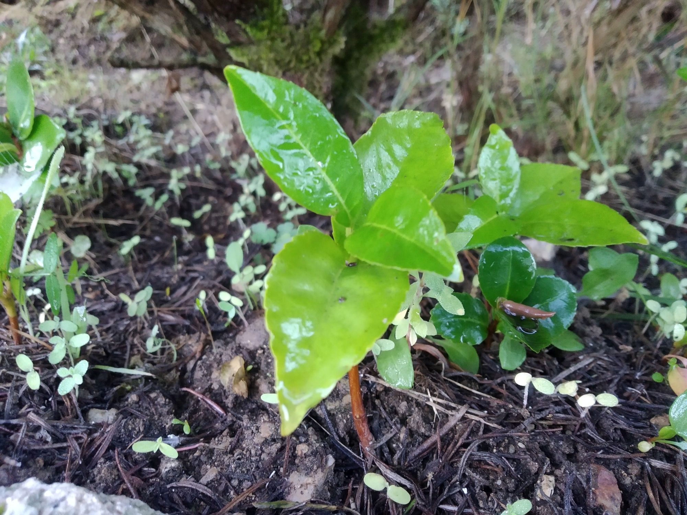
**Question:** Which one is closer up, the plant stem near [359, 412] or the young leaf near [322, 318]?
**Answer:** The young leaf

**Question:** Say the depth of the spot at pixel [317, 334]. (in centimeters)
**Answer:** 12.1 cm

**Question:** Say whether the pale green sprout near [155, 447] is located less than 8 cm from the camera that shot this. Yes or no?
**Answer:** No

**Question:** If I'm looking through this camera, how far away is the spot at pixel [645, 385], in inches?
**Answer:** 7.8 in

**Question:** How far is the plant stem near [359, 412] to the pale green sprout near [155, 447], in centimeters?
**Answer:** 6.9 cm

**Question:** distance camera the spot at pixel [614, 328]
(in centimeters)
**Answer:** 22.8 cm

